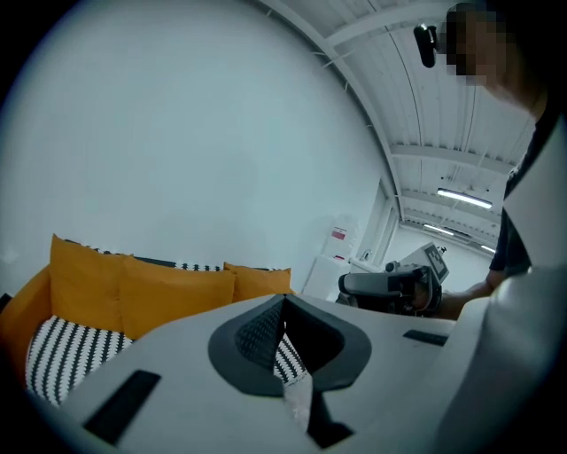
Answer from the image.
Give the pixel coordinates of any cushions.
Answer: <169, 292>
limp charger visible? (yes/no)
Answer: no
